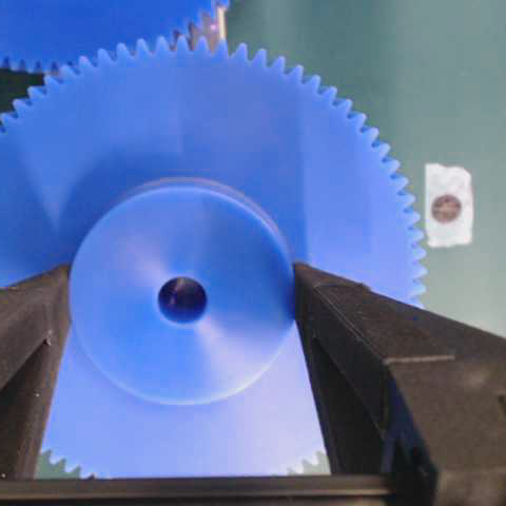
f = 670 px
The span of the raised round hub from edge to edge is 48 mm.
